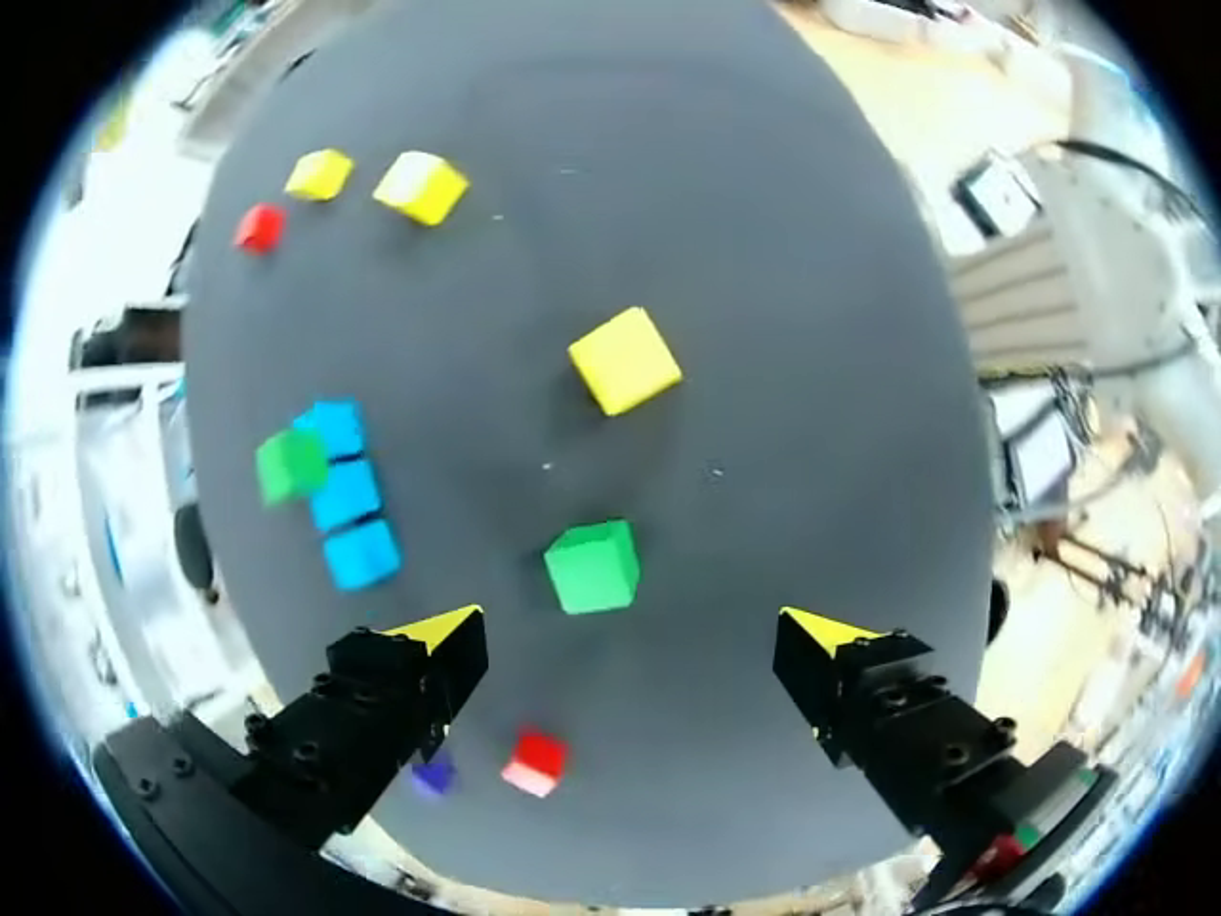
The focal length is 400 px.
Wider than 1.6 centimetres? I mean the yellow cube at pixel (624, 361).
Yep

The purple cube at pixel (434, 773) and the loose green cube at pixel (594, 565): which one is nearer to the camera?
The closer one is the loose green cube.

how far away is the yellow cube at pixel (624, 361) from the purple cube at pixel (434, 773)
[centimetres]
My estimate is 32.4 centimetres.

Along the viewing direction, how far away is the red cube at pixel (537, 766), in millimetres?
It's about 185 millimetres away.

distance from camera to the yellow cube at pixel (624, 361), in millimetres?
Roughly 140 millimetres from the viewpoint.

